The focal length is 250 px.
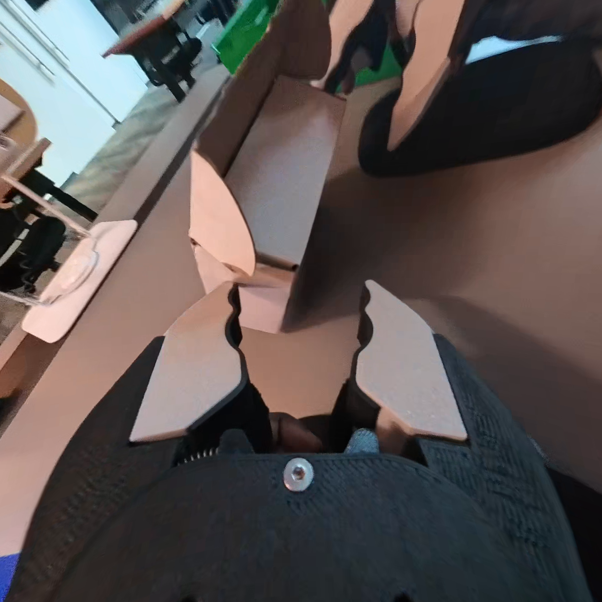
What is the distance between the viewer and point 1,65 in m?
2.916

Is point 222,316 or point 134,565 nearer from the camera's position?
point 134,565

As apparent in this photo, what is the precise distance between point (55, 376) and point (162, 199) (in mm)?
308

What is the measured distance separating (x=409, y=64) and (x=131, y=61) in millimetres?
6050

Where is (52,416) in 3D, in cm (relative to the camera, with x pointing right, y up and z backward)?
(-28.7, -13.3, -29.2)

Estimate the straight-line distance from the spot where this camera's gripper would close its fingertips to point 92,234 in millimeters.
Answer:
540

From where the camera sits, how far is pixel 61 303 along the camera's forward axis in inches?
15.94

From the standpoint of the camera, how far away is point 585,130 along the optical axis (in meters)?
0.191

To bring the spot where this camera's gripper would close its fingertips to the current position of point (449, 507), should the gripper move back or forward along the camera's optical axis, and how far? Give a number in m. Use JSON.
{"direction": "back", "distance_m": 0.099}

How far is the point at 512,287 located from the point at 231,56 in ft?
1.476

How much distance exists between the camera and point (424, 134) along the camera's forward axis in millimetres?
228

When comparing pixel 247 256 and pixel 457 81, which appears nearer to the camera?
pixel 247 256

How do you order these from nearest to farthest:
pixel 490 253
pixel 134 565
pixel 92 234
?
pixel 134 565 < pixel 490 253 < pixel 92 234

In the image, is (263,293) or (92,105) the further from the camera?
(92,105)

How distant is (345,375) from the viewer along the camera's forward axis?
18.2 centimetres

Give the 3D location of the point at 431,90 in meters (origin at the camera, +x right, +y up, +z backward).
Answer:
(0.085, 0.137, -0.165)

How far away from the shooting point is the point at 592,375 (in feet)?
0.432

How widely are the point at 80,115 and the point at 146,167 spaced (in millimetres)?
4717

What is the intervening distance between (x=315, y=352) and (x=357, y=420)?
12.4 cm

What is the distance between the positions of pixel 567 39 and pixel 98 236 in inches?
25.96

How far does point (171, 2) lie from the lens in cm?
162.4

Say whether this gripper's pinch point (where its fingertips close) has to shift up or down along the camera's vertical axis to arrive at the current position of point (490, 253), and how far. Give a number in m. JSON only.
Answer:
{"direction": "up", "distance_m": 0.024}

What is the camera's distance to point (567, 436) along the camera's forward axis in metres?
0.125

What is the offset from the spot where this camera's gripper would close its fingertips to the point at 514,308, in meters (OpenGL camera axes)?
(0.135, -0.014, -0.015)

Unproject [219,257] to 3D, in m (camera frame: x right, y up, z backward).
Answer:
(-0.039, 0.021, -0.122)

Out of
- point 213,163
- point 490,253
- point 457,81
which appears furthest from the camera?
point 457,81

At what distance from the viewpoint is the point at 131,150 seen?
123.64 inches
